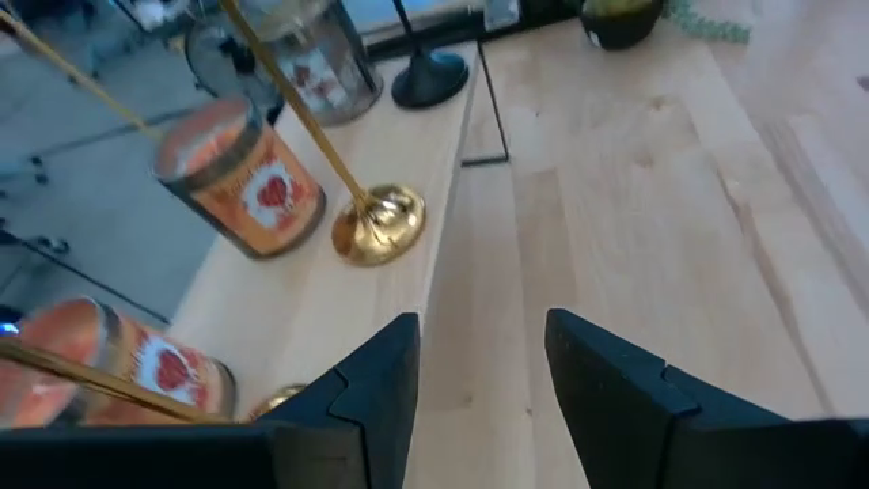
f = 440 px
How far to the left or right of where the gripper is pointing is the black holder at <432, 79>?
1.6 cm to the left.
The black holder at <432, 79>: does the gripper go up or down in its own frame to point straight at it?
Up.
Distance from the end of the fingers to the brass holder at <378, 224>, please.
About 18.0 cm.
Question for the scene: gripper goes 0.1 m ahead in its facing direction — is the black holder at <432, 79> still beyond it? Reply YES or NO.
YES.
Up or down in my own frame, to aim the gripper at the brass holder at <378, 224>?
Down.
